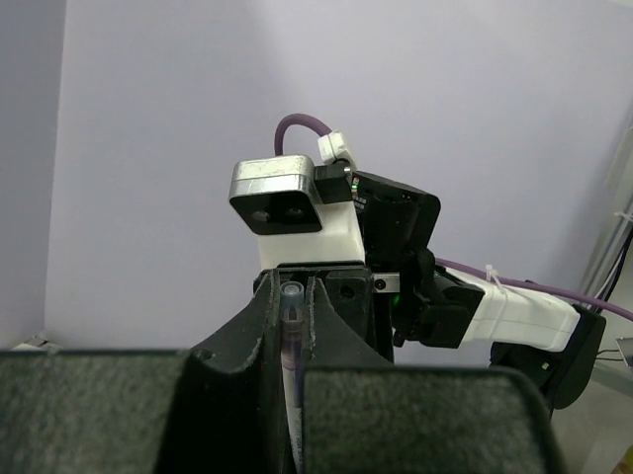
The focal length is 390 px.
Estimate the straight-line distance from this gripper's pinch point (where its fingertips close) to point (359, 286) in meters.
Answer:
0.046

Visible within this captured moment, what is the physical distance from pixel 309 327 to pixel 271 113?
0.634 metres

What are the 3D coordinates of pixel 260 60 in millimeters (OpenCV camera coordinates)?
(-93, -306, 658)

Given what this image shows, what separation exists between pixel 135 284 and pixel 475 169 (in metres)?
0.690

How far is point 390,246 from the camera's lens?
26.3cm

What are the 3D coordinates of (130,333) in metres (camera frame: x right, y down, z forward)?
(-0.395, 0.200, 0.821)

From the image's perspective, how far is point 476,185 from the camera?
0.662 meters

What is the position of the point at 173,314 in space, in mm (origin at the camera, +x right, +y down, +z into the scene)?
(-292, 155, 796)

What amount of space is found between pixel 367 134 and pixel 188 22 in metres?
0.364

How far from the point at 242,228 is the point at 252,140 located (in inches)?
6.44

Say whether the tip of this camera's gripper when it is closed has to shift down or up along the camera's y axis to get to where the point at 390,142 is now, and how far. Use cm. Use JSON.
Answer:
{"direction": "up", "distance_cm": 18.4}

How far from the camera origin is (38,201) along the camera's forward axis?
73.7 cm

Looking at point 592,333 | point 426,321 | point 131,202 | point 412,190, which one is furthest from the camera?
point 131,202

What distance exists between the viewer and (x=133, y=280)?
2.594 feet

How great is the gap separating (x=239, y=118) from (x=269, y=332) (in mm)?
651

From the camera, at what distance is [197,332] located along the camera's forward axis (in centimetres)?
79.9

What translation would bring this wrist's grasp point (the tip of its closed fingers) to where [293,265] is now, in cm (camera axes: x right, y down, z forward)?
(-0.6, -0.3, 6.7)

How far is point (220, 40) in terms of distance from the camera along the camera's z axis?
659 millimetres

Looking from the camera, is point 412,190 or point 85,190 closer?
point 412,190

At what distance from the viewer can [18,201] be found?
69.5cm

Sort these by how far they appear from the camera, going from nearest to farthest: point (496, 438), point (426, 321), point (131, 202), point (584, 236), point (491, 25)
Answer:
point (496, 438) < point (426, 321) < point (491, 25) < point (584, 236) < point (131, 202)

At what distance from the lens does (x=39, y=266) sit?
0.787 m

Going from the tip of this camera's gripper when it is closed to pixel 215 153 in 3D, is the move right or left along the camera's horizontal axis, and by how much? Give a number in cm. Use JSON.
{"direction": "left", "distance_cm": 17.6}

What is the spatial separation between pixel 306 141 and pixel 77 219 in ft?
1.611

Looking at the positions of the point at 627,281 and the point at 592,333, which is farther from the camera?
the point at 627,281

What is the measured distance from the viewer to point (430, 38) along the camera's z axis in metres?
0.617

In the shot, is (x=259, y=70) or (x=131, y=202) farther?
(x=131, y=202)
